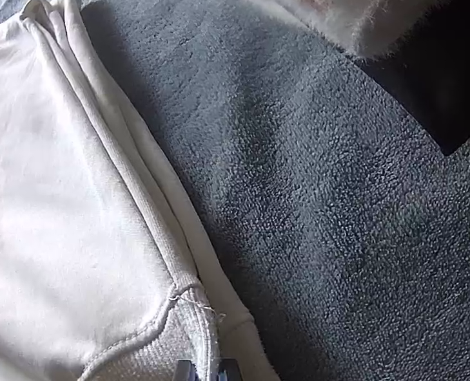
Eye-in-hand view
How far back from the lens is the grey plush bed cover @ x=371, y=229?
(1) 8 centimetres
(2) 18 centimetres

(2)

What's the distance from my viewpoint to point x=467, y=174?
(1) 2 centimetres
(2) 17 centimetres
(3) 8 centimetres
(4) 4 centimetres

(2)

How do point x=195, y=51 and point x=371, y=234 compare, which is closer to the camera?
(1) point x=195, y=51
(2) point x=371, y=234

(2)

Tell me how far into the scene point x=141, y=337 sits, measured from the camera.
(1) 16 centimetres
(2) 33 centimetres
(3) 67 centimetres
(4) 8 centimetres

(1)

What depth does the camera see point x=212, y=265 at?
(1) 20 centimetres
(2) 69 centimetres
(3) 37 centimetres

(1)

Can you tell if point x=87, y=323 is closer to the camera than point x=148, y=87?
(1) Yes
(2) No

(1)

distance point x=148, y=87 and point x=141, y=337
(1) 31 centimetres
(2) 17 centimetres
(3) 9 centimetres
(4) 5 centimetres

(2)

